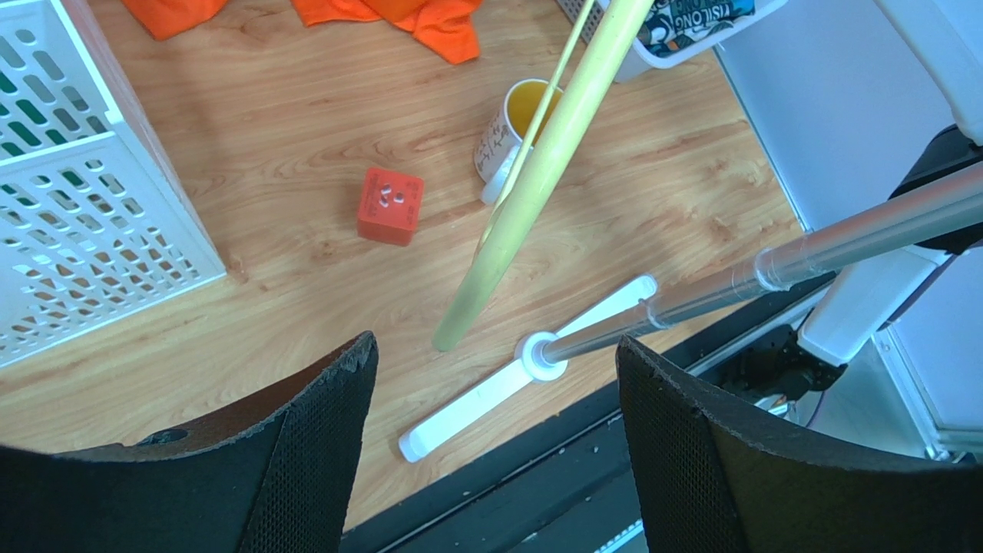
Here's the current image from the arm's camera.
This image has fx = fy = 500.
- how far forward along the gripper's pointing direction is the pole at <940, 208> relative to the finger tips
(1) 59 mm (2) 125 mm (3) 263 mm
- 1
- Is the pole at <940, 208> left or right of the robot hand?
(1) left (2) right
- 2
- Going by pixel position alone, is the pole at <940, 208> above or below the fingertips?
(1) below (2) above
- 2
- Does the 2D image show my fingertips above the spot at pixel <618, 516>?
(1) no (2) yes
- 2
